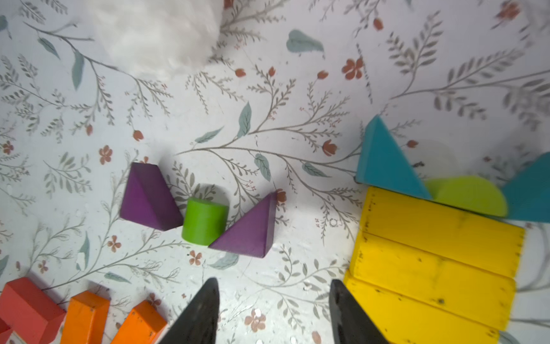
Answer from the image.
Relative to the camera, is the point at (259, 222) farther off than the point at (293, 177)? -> No
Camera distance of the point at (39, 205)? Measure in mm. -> 218
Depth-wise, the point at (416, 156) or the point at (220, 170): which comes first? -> point at (416, 156)
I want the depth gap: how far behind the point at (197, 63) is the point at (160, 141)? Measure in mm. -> 43
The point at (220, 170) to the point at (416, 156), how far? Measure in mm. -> 153
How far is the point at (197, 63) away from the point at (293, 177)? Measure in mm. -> 106
